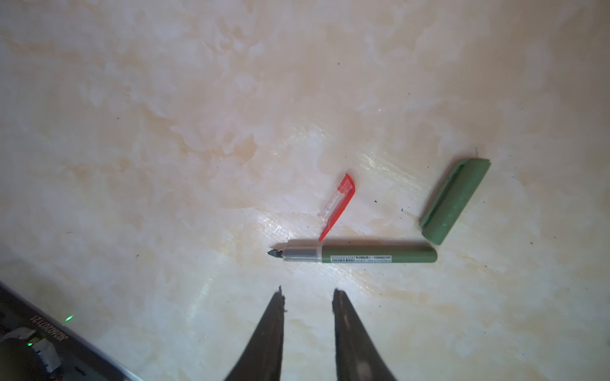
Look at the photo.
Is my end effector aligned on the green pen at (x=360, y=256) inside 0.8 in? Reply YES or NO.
NO.
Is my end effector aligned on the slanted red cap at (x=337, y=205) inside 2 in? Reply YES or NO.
YES.
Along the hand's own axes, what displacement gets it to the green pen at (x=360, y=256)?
4 cm right, then 3 cm down, then 5 cm forward.
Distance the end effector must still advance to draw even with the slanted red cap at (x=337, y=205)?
7 cm.
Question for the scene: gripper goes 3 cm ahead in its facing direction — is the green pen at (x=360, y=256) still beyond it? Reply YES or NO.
YES.
